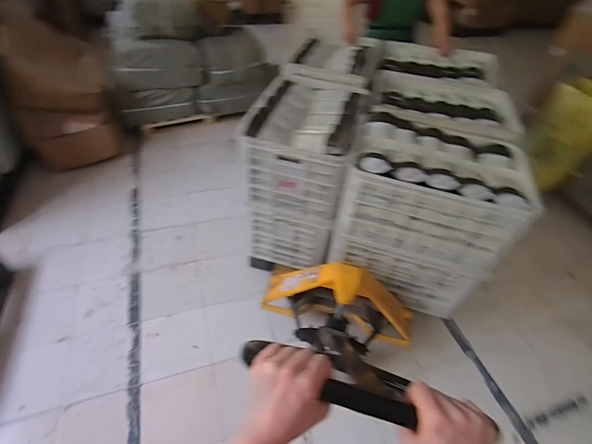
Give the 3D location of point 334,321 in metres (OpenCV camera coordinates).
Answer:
(0.147, 0.381, 1.257)

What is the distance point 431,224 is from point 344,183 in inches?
13.15

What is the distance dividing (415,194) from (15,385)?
1749mm

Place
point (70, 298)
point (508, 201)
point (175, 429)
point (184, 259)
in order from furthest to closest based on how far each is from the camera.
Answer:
1. point (184, 259)
2. point (70, 298)
3. point (175, 429)
4. point (508, 201)

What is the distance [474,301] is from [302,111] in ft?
4.49

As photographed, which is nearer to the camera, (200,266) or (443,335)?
(443,335)

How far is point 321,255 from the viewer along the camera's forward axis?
5.018ft

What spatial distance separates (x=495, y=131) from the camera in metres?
1.32

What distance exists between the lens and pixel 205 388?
55.72 inches

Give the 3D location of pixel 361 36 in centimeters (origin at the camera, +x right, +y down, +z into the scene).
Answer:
(39.4, -112.0, 199.1)

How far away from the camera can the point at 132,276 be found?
175.5 centimetres

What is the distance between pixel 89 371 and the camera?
1.42m

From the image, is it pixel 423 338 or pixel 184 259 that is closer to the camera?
pixel 423 338

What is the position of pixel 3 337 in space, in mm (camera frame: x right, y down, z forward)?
(-1329, 524, 1496)

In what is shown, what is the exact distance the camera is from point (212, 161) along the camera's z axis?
2071 mm

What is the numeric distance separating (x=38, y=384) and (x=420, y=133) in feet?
6.18

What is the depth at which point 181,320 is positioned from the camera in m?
1.59

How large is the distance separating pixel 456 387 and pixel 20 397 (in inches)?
73.53

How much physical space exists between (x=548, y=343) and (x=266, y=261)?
4.648ft

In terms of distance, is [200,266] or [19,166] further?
[19,166]

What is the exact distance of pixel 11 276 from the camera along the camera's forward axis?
65.74 inches

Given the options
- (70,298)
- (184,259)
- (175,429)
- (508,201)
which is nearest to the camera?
(508,201)

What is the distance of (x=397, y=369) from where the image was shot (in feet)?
5.13
